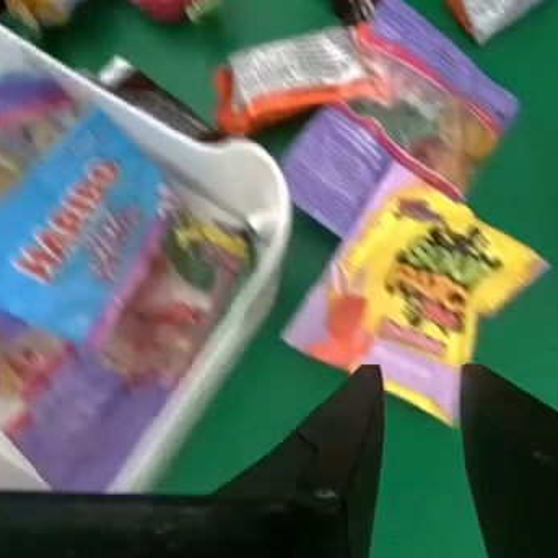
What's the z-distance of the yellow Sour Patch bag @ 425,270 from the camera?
Its depth is about 0.189 meters.
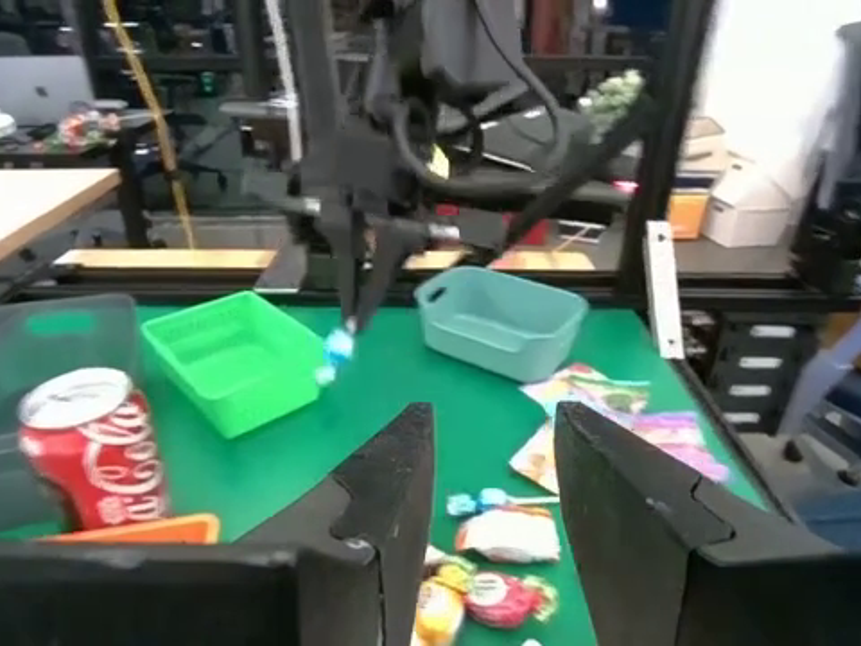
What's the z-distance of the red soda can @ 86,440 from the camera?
Its depth is about 0.303 meters.
